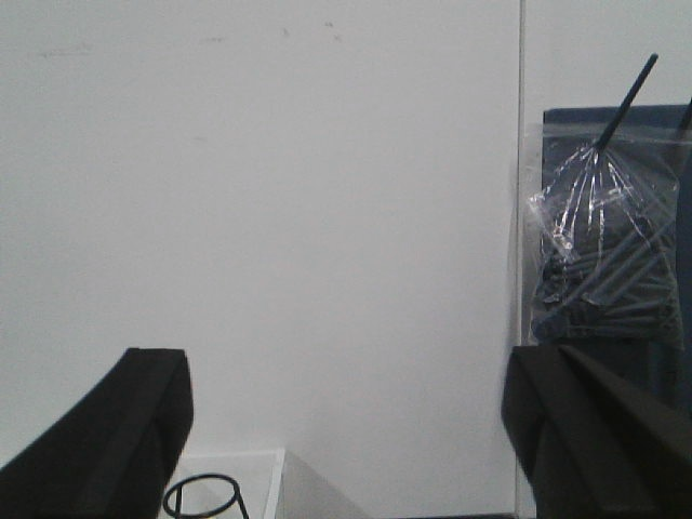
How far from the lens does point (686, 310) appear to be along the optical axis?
26.39 inches

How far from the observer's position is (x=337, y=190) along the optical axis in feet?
2.25

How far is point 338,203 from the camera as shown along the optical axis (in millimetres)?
689

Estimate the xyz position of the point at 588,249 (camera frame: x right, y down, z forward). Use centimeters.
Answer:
(28.6, 0.7, 62.6)

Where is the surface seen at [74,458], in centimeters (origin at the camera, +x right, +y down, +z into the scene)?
(-3.9, 3.2, 7.9)

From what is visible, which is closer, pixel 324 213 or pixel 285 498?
pixel 324 213

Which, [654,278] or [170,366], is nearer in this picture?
[170,366]

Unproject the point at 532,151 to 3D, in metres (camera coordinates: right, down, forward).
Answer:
(0.238, -0.115, 0.674)

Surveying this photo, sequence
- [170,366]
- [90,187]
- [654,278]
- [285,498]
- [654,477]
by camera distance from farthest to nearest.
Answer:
[285,498]
[90,187]
[654,278]
[170,366]
[654,477]

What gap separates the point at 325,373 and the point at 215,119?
1.181 feet

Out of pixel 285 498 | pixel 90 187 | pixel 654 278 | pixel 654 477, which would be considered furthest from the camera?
pixel 285 498

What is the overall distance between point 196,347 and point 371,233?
0.904ft

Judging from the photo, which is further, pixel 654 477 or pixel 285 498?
pixel 285 498

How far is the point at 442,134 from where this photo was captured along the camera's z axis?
0.68m

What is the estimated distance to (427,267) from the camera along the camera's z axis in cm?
70.2

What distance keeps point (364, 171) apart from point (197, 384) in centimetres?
35.8

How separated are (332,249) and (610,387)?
23.82 inches

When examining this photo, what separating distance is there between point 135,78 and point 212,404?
0.43m

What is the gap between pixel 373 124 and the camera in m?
0.68

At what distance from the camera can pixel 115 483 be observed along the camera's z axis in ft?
0.25

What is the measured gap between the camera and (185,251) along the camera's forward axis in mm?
691

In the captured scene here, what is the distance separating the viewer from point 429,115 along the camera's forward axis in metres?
0.68

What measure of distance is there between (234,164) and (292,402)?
0.33 m
